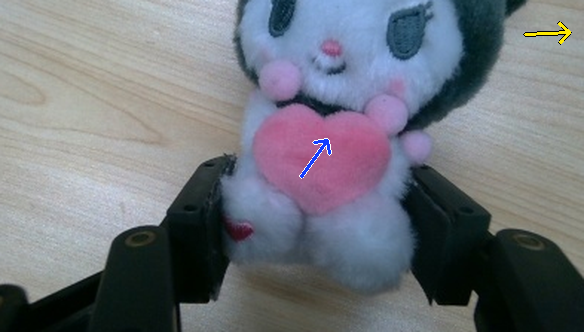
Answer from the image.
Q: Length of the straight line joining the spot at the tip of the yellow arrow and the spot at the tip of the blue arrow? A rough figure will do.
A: about 12 cm
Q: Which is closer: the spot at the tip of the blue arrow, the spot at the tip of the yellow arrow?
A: the spot at the tip of the blue arrow
